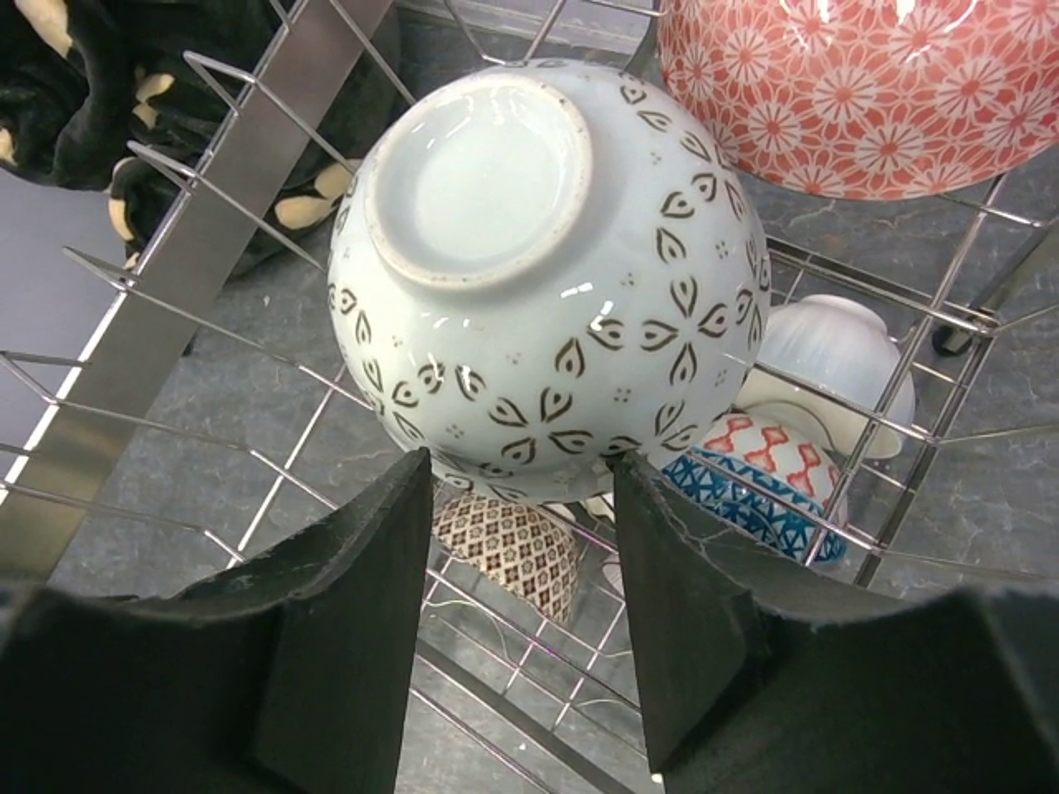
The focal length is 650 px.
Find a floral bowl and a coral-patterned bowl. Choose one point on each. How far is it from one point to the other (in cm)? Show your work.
Floral bowl: at (550, 273), depth ≈ 12.4 cm
Coral-patterned bowl: at (836, 98), depth ≈ 14.2 cm
Offset in the image plane ≈ 7.7 cm
Depth offset = 14.2 − 12.4 = 1.8 cm
Distance = √(offset in the image plane² + depth offset²) = √(7.7² + 1.8²) = 7.9 cm
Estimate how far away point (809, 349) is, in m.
0.343
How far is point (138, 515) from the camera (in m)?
0.608
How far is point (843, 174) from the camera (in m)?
0.155
